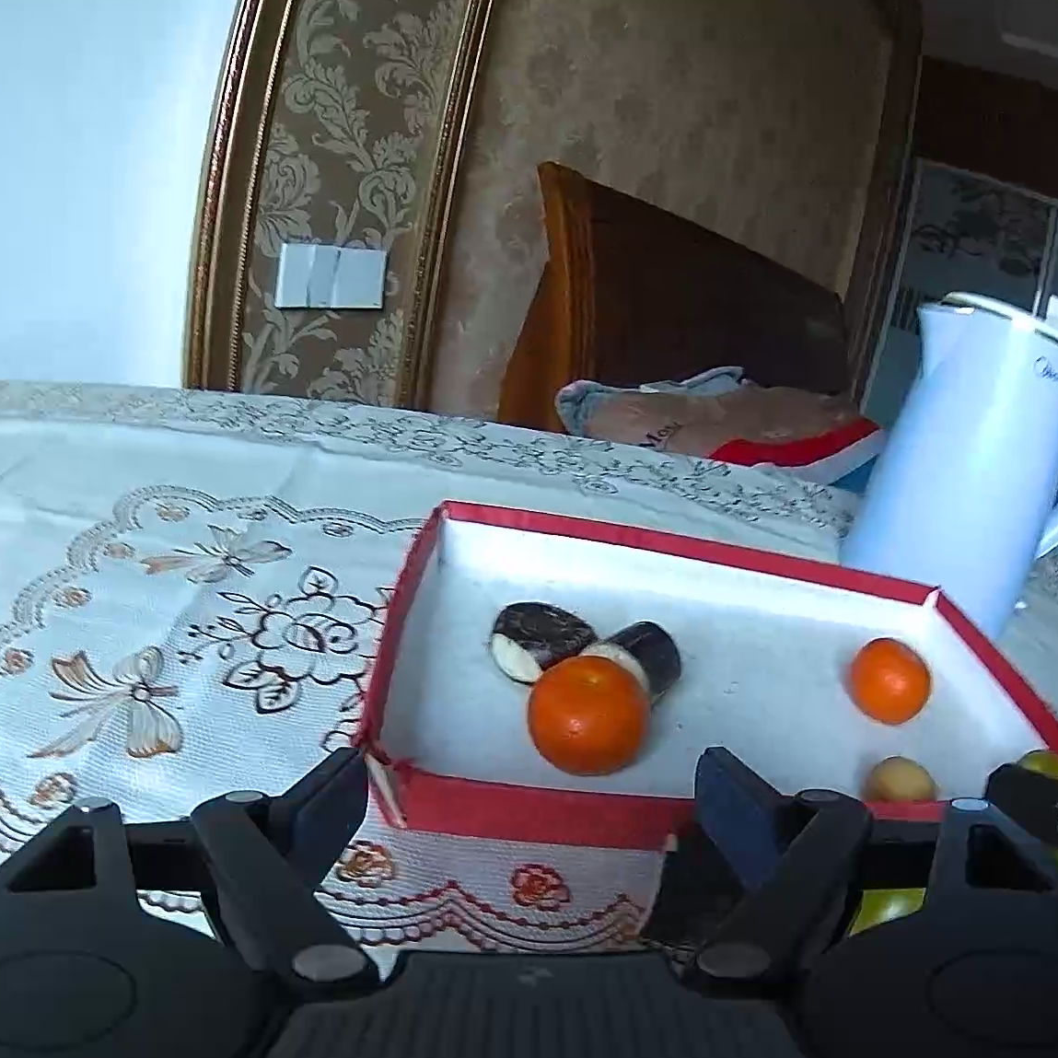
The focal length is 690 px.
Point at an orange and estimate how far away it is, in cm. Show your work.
Position in the image: (587, 706)
Endpoints: (528, 715), (648, 715)
Size in the image = 648 − 528 = 120 px
Physical size ≈ 4.2 cm
Depth = focal length × physical size / size in the image = 690 × 4.2 / 120 = 24.1 cm
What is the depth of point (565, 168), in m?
1.113
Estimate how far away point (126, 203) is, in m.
0.642
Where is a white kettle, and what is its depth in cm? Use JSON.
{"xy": [956, 511], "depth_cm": 40.5}
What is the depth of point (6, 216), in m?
0.562
